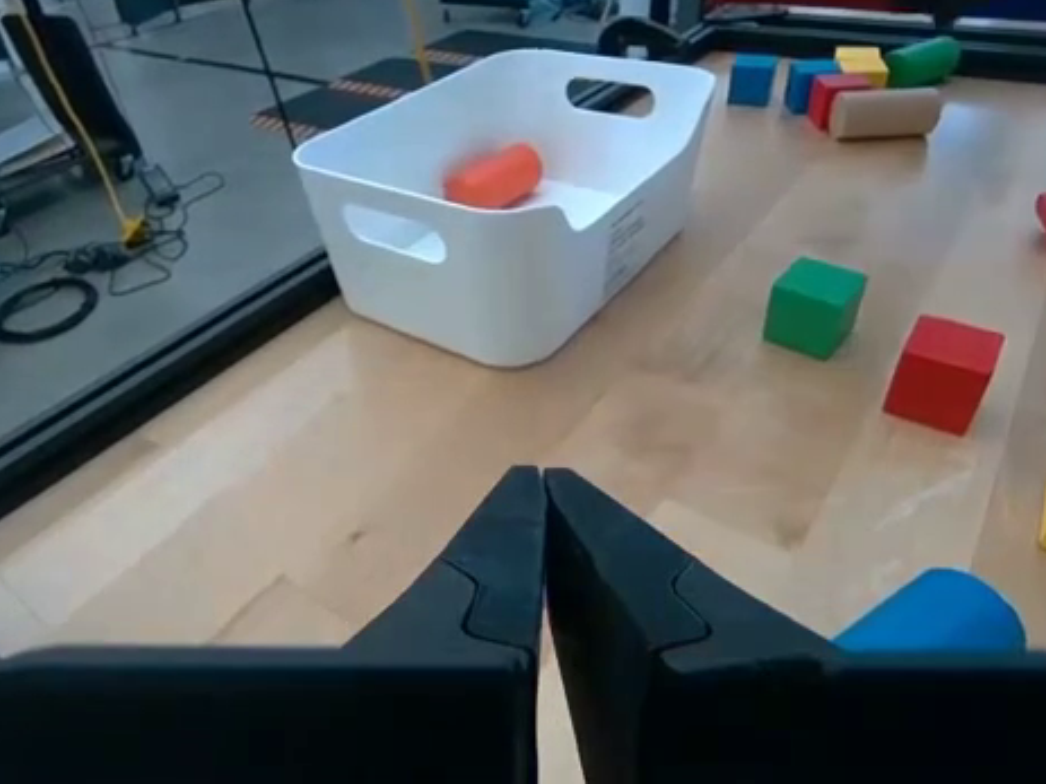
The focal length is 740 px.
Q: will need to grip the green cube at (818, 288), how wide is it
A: 3.5 cm
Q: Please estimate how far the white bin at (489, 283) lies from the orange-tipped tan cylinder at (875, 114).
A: 34.9 cm
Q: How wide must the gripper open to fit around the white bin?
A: 20.1 cm
